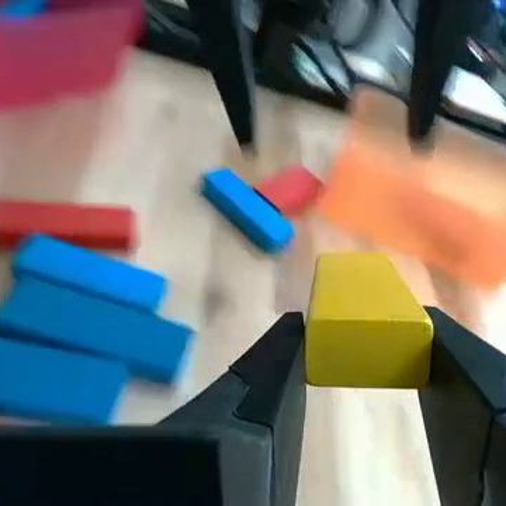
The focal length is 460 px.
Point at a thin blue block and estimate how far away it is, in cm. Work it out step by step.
Pixel: (49, 315)
Endpoints: (3, 303), (183, 355)
Span in pixels = √((183 - 3)² + (355 - 303)²) = 187 px
True span ≈ 8.8 cm
Distance from the camera = focal length × true span / span in pixels = 460 × 8.8 / 187 = 21.6 cm
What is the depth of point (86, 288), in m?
0.236
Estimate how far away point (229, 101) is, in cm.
12.4
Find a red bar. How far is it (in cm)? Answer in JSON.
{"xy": [90, 225], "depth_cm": 26.2}
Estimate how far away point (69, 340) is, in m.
0.214
